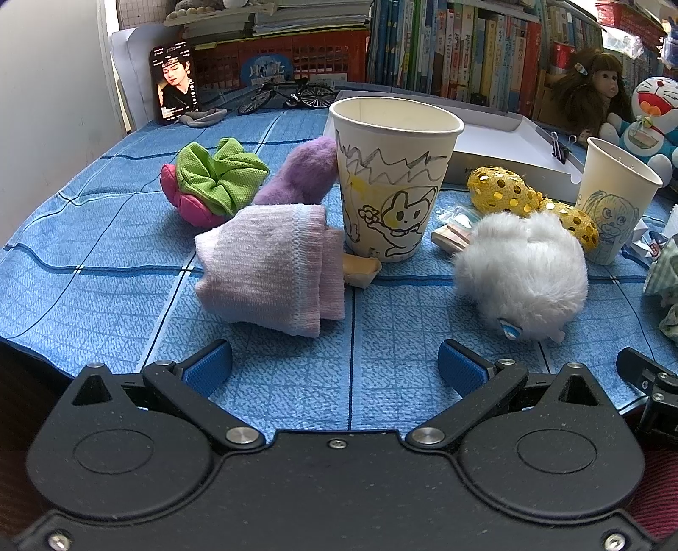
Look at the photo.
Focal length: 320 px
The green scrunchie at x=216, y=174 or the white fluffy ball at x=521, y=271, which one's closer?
The white fluffy ball.
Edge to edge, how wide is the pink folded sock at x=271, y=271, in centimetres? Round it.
7 cm.
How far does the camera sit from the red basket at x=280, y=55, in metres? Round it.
0.49 m.
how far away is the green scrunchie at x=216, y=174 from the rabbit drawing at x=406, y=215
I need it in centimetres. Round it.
15 cm.
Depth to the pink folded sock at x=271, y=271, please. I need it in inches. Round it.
6 in.
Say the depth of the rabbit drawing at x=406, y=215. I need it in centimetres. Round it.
18 cm.
